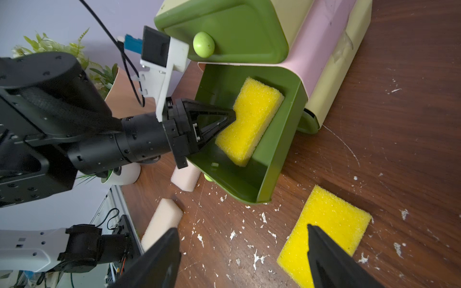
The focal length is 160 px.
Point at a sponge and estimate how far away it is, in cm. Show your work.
Location: (251, 117)
Opposite edges: (228, 156), (267, 85)
Apparent size = sqrt((267 - 228)^2 + (156 - 85)^2) = 81 px
Real size: about 12.1 cm
Depth = focal length * real size / apparent size = 160 * 12.1 / 81 = 23.9 cm
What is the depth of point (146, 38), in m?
0.169
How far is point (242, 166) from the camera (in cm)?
26.4
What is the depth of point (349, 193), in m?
0.225
